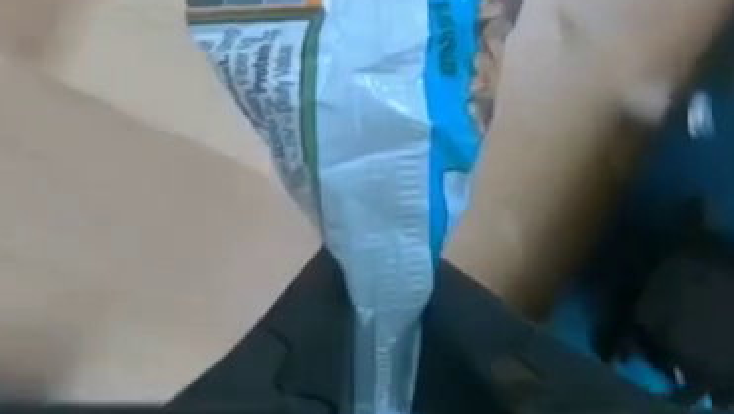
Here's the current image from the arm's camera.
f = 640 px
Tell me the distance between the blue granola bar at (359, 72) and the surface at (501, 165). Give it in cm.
14 cm
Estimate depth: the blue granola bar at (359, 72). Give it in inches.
3 in
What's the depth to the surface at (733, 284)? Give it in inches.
8 in
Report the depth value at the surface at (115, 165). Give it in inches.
6 in
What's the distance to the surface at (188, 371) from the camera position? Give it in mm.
188 mm
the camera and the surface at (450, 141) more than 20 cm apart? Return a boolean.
false
